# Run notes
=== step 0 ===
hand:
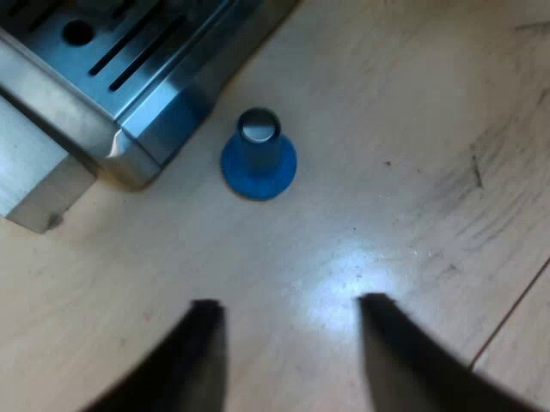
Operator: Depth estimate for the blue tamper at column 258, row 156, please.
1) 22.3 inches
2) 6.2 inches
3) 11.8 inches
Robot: 3) 11.8 inches
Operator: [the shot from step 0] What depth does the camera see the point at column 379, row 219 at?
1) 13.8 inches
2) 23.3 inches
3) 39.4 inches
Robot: 1) 13.8 inches
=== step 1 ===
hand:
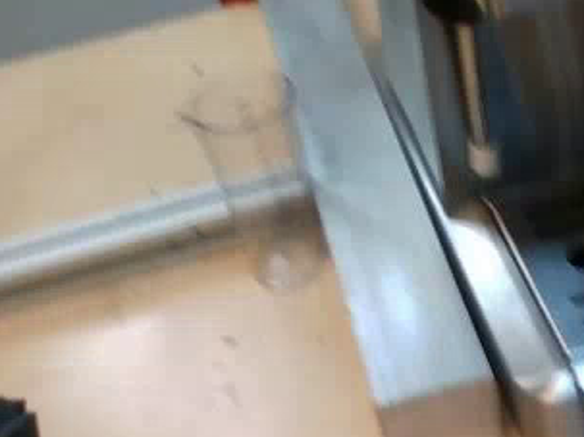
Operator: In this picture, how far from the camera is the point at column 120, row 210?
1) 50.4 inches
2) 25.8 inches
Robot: 2) 25.8 inches
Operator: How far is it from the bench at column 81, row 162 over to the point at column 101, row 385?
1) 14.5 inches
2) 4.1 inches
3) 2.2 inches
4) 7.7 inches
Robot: 4) 7.7 inches
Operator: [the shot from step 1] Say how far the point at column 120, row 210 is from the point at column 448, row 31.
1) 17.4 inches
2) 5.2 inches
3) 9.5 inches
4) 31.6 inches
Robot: 3) 9.5 inches
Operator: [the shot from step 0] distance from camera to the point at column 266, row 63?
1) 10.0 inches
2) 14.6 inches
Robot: 2) 14.6 inches
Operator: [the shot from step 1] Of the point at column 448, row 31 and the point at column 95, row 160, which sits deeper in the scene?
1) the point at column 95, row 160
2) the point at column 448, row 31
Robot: 1) the point at column 95, row 160
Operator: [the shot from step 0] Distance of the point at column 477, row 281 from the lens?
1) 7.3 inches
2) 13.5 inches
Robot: 2) 13.5 inches
